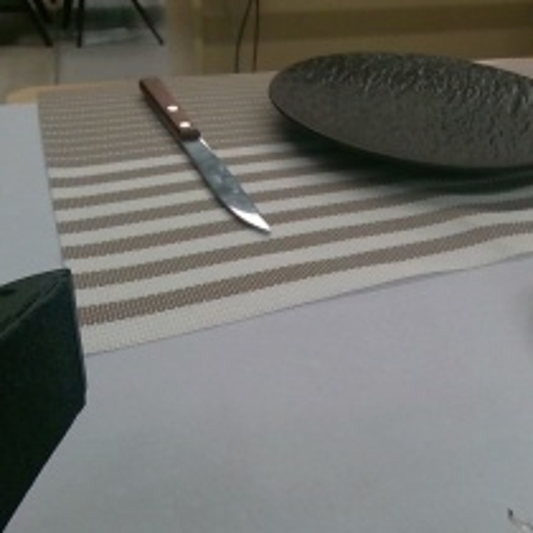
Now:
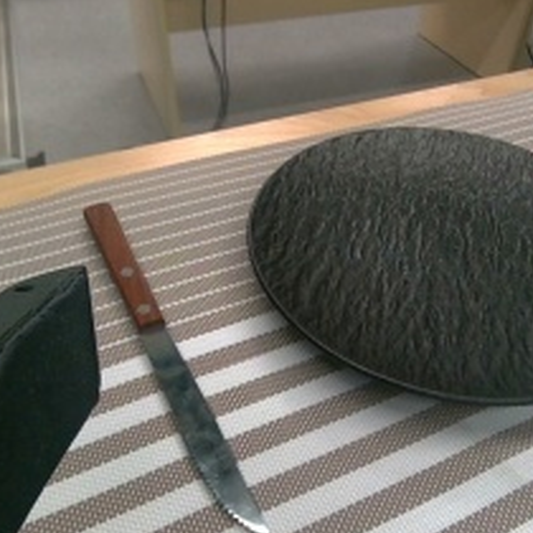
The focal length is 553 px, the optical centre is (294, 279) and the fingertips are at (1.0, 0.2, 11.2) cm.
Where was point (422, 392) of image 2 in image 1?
[406, 160]
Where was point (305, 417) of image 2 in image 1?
[308, 189]
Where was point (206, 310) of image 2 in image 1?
[234, 138]
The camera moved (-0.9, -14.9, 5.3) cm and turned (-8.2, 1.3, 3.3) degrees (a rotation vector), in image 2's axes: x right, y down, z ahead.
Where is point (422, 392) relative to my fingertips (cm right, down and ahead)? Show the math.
Match in image 1: (406, 160)
Lens distortion: small
Corrected for the turn = (406, 160) rotated by (8.2, -1.3, -3.3) degrees = (388, 68)
Disparity in y = 68 - 392 = -324 px
Pixels from centre = 68 - 279 = -211 px
Depth = (focal length × move down - pixels from centre × move ahead) / disparity = (553 × (-14.9) - (-211) × 5.3) / (-324) = (-8239.7 - (-1118.3)) / (-324) = -7121.4 / (-324) = 22.0 cm
Right of the camera = (x - centre x) × depth / focal length = (422 - 294) × 22.0 / 553 = 5.1 cm
Down from the camera = (y - centre y) × depth / focal length = (392 - 279) × 22.0 / 553 = 4.5 cm
From the fingertips = (right, down, depth) - fingertips = (5.1, 4.5, 22.0) - (1.0, 0.2, 11.2) = (4.1, 4.3, 10.8) cm
Between the fingers? no
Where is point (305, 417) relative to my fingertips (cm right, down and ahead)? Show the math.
Match in image 1: (308, 189)
Lens distortion: small
Corrected for the turn = (308, 189) rotated by (8.2, -1.3, -3.3) degrees = (288, 105)
Disparity in y = 105 - 417 = -312 px
Pixels from centre = 105 - 279 = -174 px
Depth = (focal length × move down - pixels from centre × move ahead) / disparity = (553 × (-14.9) - (-174) × 5.3) / (-312) = (-8239.7 - (-922.2)) / (-312) = -7317.5 / (-312) = 23.5 cm
Right of the camera = (x - centre x) × depth / focal length = (305 - 294) × 23.5 / 553 = 0.5 cm
Down from the camera = (y - centre y) × depth / focal length = (417 - 279) × 23.5 / 553 = 5.9 cm
From the fingertips = (right, down, depth) - fingertips = (0.5, 5.9, 23.5) - (1.0, 0.2, 11.2) = (-0.5, 5.7, 12.3) cm
Between the fingers? no
